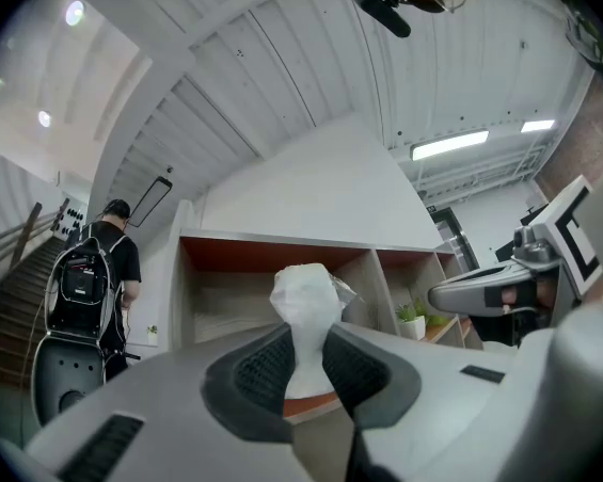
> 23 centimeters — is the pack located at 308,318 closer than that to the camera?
yes
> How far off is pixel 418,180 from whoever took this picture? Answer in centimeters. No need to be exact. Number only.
205
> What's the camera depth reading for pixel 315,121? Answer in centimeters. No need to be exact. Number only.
140
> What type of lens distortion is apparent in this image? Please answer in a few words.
Wide-angle, fisheye-like distortion
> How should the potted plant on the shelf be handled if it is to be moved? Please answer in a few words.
Grasp the pot and keep upright
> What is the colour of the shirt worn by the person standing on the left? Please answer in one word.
Black
